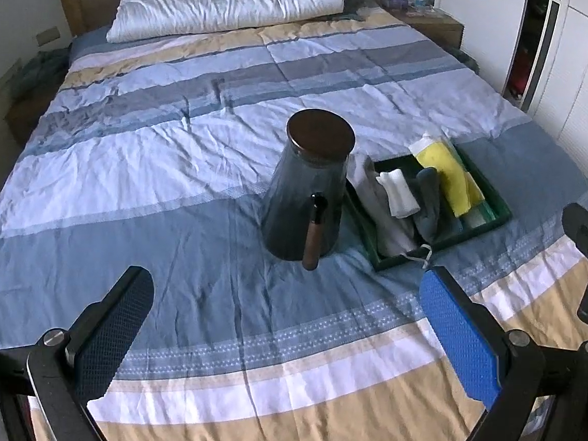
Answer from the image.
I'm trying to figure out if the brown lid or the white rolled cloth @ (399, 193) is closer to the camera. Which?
The brown lid.
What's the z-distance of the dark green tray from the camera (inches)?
21.4 in.
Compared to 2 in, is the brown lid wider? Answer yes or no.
Yes.
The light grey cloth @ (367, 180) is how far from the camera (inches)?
22.4 in.
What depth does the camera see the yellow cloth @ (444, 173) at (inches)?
21.9 in.
